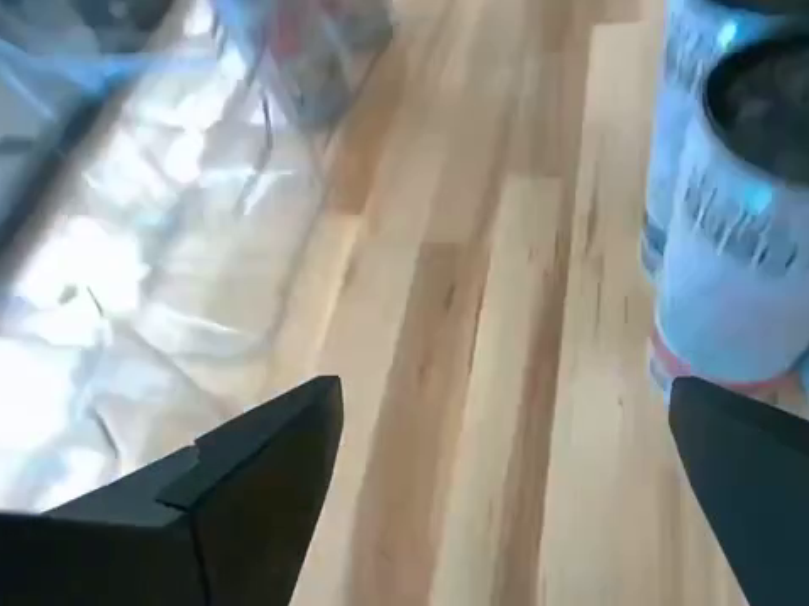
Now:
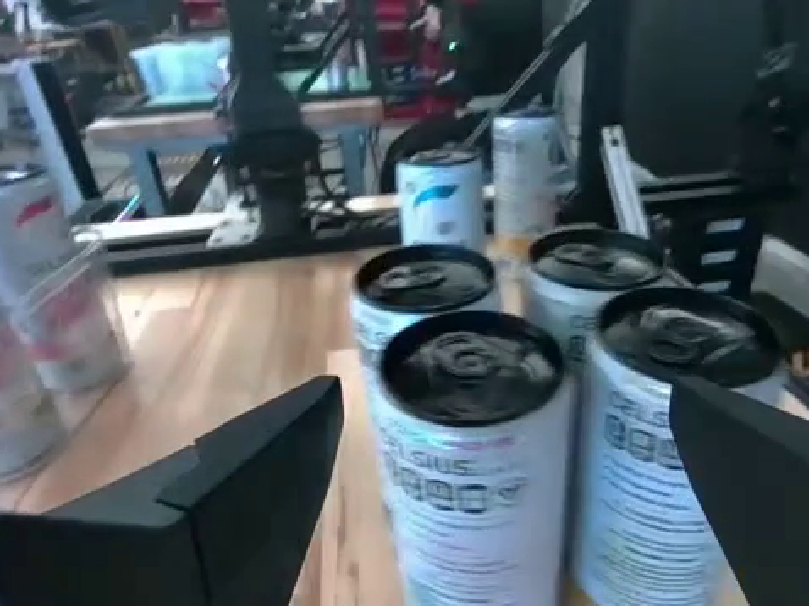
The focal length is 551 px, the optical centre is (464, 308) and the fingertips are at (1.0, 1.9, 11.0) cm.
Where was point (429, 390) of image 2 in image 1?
[758, 126]
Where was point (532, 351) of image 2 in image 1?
out of view
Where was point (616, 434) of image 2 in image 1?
out of view
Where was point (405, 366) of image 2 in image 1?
[735, 88]
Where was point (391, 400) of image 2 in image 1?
[710, 133]
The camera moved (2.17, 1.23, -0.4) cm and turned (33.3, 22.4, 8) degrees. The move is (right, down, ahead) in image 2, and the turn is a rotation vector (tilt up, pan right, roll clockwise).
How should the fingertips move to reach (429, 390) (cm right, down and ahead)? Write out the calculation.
Same point in image 1: (758, 126)
Lens distortion: small
With the camera's turn undone = (758, 126) rotated by (-33.3, -22.4, -8) degrees = (508, 440)
Shift in x = 508 - 429 = 79 px
Pixels from centre = 508 - 464 = 44 px
Depth = (focal length · move right - pixels from centre · move ahead) / shift = (551 · 2.17 - 44 · (-0.4)) / 79 = (1195.67 - (-17.6)) / 79 = 1213.27 / 79 = 15.4 cm
Right of the camera = (x - centre x) · depth / focal length = (429 - 464) · 15.4 / 551 = -1.0 cm
Down from the camera = (y - centre y) · depth / focal length = (390 - 308) · 15.4 / 551 = 2.3 cm
Offset = (right, down, depth) - fingertips = (-1.0, 2.3, 15.4) - (1.0, 1.9, 11.0) = (-2.0, 0.4, 4.4) cm
Between the fingers? no
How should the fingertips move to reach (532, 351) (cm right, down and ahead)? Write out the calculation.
Same point in image 1: out of view, so can't triangulate
Depth ≈ 16.2 cm
Right of the camera = (x - centre x) · depth / focal length = (532 - 464) · 16.2 / 551 = 2.0 cm
Down from the camera = (y - centre y) · depth / focal length = (351 - 308) · 16.2 / 551 = 1.3 cm
Offset = (right, down, depth) - fingertips = (2.0, 1.3, 16.2) - (1.0, 1.9, 11.0) = (1.0, -0.6, 5.2) cm
Between the fingers? no
